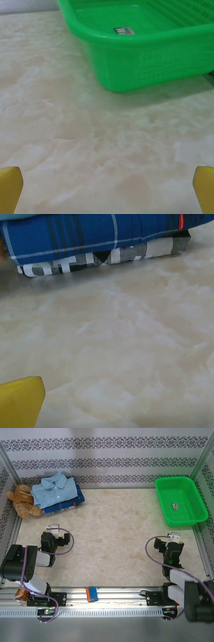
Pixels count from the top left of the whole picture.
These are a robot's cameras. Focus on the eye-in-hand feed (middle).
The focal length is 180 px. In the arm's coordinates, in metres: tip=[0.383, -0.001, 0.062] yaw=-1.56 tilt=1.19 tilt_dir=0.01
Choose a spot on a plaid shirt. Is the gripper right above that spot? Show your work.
Plaid shirt: at (101, 236)
Going straight down, the gripper lands at: (129, 412)
Gap right in the picture ≈ -0.033 m
Gap up in the picture ≈ 0.160 m
Picture right, in the arm's axes = (cos(yaw), sin(yaw)) = (cos(-1.56), sin(-1.56)) = (0.011, -1.000)
Picture up, in the arm's axes = (-sin(yaw), cos(yaw)) = (1.000, 0.011)
Move = gap right × picture right + gap up × picture up = -0.033 × (0.011, -1.000) + 0.160 × (1.000, 0.011) = (0.160, 0.035) m
Goal = tip + move = (0.383, -0.001) + (0.160, 0.035) = (0.543, 0.034) m
Length of the move = √(0.160² + 0.035²) = 0.164 m
Lined up (within 0.02 m)? 0.164 ≥ 0.02, so no
